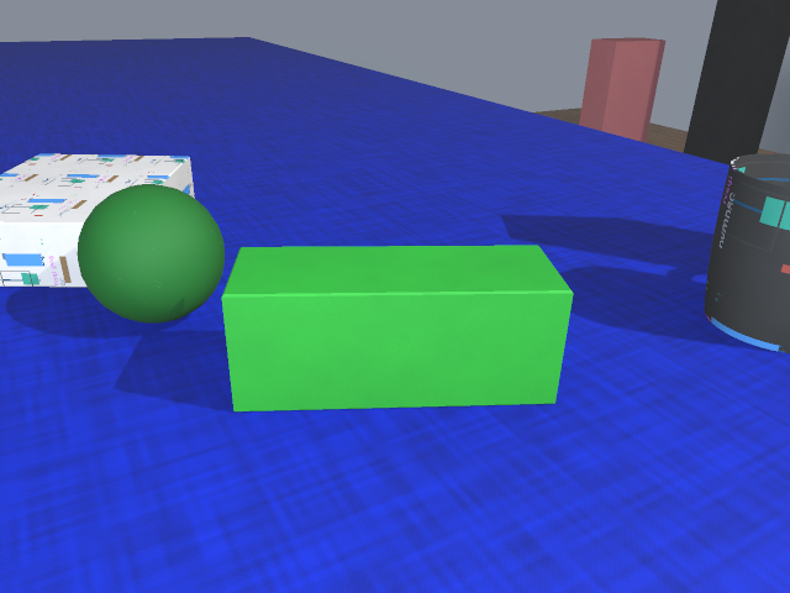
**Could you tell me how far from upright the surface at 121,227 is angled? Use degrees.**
around 41 degrees

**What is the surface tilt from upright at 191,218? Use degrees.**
around 41 degrees

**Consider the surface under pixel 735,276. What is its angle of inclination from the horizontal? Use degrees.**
around 85 degrees

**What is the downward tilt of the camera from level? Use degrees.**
around 26 degrees

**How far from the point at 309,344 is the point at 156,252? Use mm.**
around 89 mm

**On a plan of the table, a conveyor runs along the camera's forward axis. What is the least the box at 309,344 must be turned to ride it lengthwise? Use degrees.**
around 85 degrees

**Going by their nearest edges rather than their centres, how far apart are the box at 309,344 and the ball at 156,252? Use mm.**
around 27 mm

